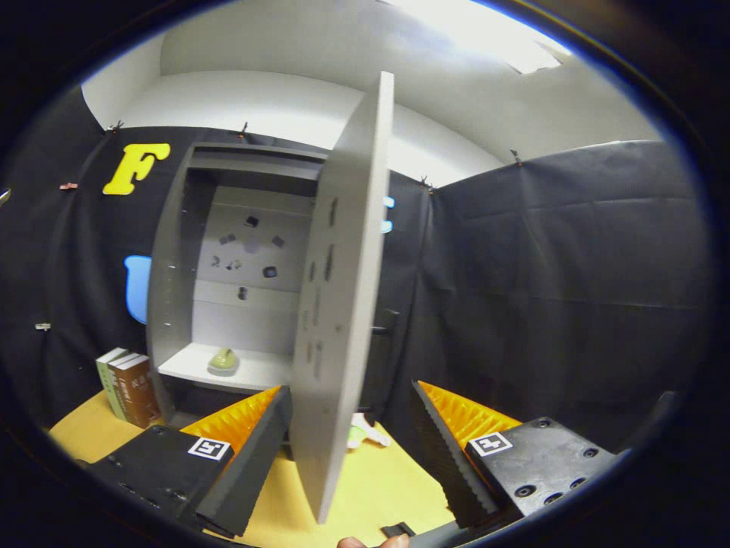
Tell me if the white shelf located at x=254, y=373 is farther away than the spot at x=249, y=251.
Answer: No
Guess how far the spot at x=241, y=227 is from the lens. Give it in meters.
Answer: 0.714 m
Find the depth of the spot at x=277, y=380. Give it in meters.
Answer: 0.532 m
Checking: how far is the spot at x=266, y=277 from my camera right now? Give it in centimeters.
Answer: 73.4 cm
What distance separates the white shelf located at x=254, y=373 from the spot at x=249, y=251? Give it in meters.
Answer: 0.420 m
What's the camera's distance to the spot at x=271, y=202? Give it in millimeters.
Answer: 753 mm
